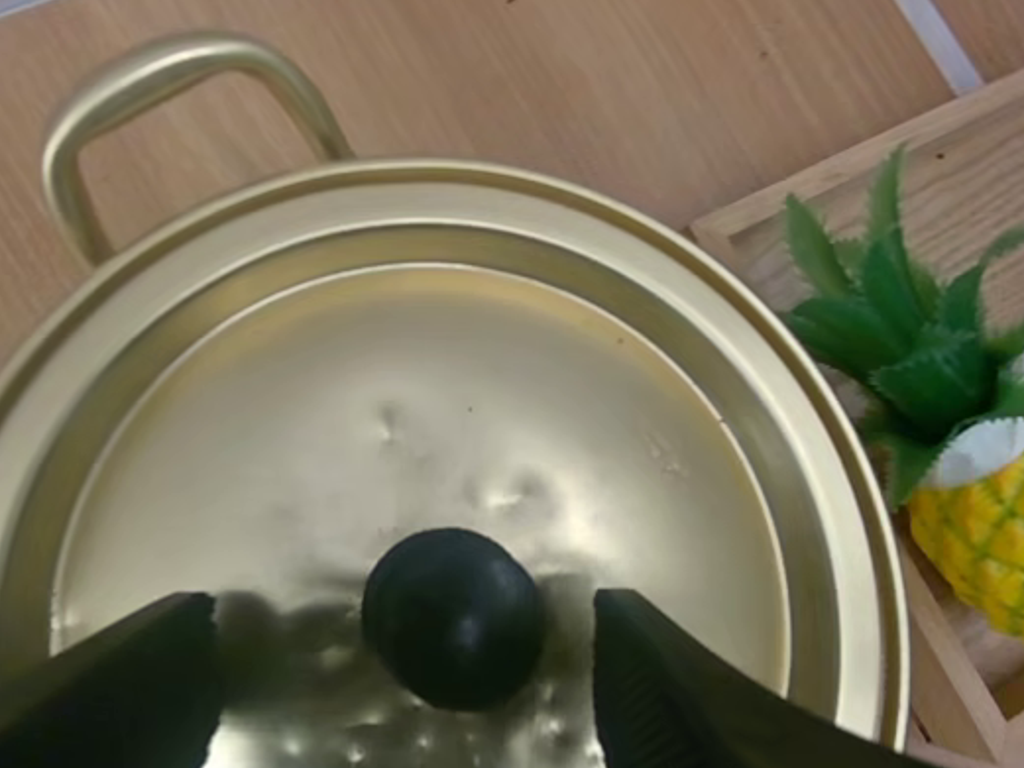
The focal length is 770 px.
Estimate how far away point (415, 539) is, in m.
0.129
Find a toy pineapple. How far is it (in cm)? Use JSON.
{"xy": [993, 442], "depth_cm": 16.7}
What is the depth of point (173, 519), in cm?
13.3
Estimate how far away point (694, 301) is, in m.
0.151
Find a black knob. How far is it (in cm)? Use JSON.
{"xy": [453, 607], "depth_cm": 11.5}
